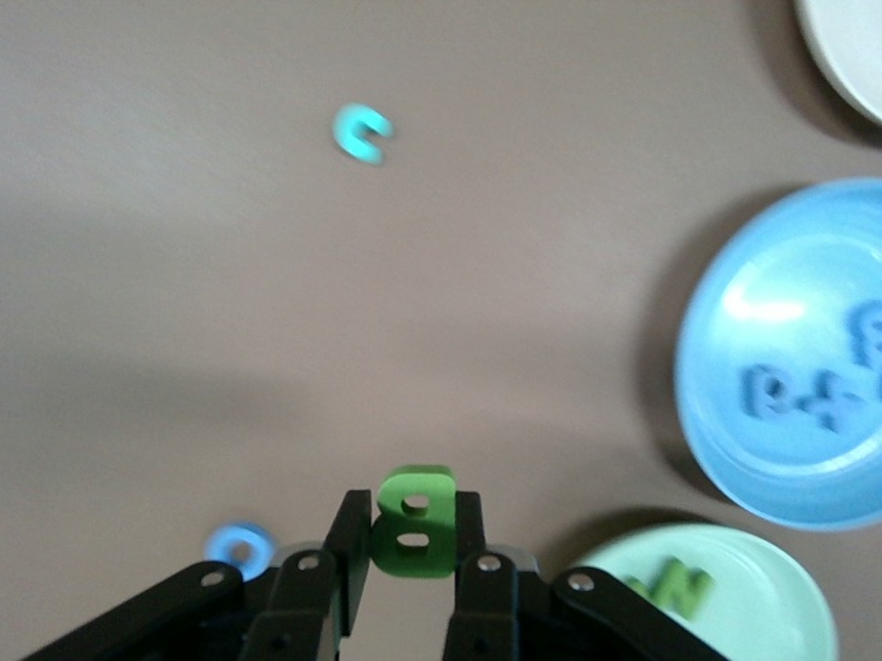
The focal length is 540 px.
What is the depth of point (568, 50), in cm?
28.1
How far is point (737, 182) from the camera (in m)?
0.301
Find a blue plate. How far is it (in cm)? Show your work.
Pixel: (779, 350)
Edges: (778, 203), (778, 522)
Apparent size = 522 - 203 = 319 px
True size ≈ 18.6 cm
Distance from the camera = focal length × true size / apparent size = 540 × 18.6 / 319 = 31.5 cm
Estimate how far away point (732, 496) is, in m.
0.303
